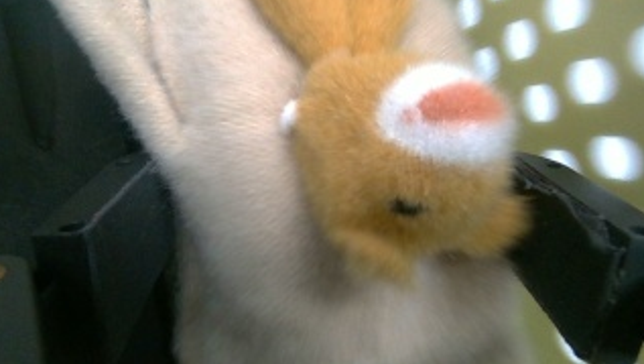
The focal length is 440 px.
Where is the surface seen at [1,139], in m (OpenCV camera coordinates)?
(-0.074, -0.010, 0.098)

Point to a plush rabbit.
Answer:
(332,196)

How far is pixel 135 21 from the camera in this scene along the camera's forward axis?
0.07 m

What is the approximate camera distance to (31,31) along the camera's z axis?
0.343 feet

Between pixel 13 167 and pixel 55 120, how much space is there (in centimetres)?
1.4

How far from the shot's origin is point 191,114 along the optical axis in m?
0.07

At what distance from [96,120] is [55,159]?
0.042 feet

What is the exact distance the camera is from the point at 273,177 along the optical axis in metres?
0.07

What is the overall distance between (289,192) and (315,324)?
0.073 ft

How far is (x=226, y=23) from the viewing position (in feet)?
0.23

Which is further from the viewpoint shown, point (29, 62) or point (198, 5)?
point (29, 62)

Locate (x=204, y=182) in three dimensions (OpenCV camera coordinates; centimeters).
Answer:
(-1.9, 0.0, 7.2)

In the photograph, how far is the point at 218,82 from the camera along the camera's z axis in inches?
2.78

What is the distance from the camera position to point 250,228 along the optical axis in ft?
0.23

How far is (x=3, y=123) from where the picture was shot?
3.86 inches
